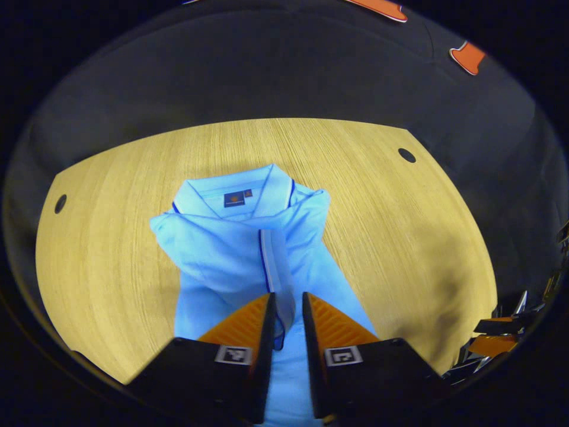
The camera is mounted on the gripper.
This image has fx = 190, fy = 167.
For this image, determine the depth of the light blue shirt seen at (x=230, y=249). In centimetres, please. 20.8 centimetres.
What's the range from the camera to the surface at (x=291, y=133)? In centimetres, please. 37.1 centimetres.
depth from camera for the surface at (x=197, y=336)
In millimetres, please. 160 millimetres.
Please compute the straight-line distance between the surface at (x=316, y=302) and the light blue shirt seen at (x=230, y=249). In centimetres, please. 12.2 centimetres.
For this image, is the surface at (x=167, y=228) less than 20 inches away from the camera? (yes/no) Yes.
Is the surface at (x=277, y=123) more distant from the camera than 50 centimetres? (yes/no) No.
